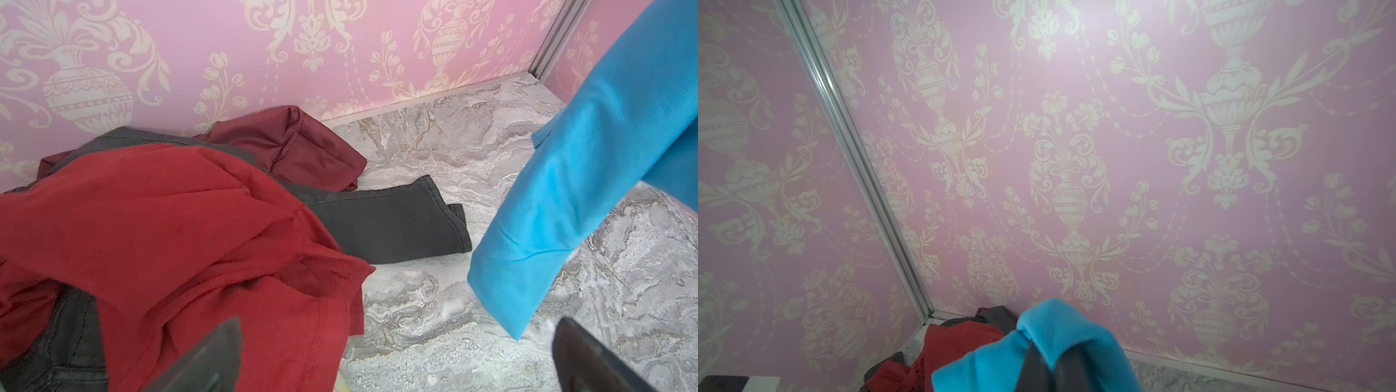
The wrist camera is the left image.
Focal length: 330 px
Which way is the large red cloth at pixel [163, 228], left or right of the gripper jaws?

From what I can see, left.

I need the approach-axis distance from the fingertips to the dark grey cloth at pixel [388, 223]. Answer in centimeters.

That'd be 31.8 centimeters.

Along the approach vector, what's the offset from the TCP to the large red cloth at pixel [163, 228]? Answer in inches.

6.3 inches from the fingertips.

